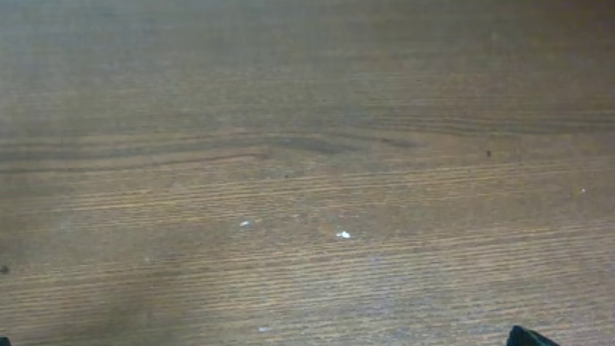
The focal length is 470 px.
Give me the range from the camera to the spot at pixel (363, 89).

34.7 cm

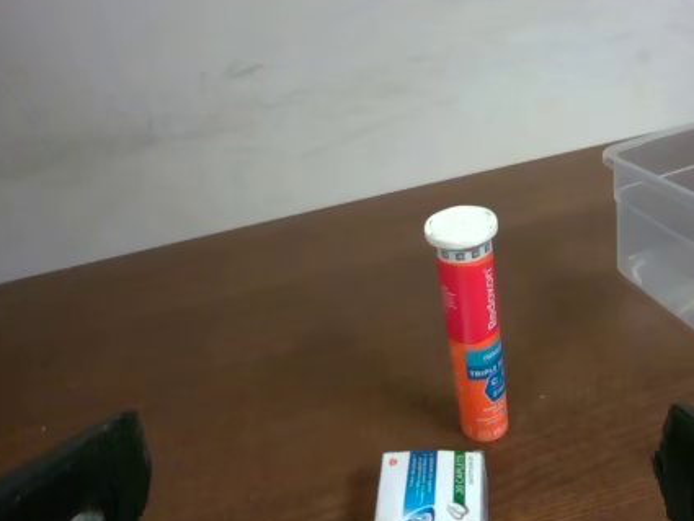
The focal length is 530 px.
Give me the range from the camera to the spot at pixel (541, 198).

53.8 cm

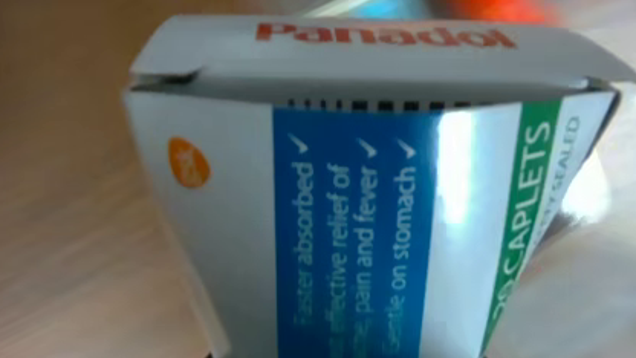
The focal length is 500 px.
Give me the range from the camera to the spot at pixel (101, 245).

24.5 cm

